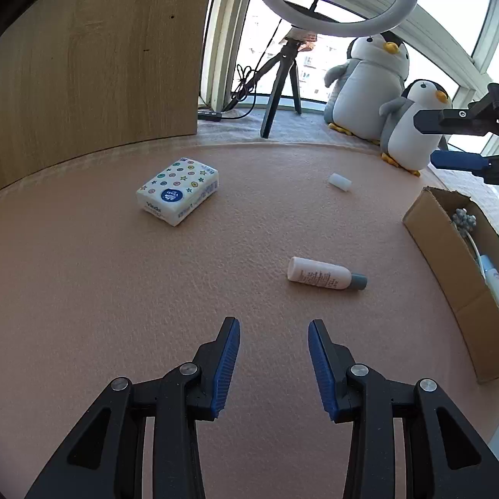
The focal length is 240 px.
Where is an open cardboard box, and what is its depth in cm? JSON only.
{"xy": [441, 246], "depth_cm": 23.3}
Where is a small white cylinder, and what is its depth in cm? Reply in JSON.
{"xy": [340, 181], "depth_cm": 30.2}
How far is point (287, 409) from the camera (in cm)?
14.3
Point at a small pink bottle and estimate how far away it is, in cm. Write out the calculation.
Pixel: (326, 275)
Opposite edges: (324, 287), (329, 263)
Size in pixels = √((329 − 324)² + (287 − 263)²) = 25 px
Physical size ≈ 2.2 cm
Distance from the camera = focal length × physical size ÷ size in pixels = 240 × 2.2 ÷ 25 = 21.1 cm
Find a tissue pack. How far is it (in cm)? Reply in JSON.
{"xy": [179, 190], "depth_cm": 20.4}
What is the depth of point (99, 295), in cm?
15.8
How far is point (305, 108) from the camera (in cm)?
48.2
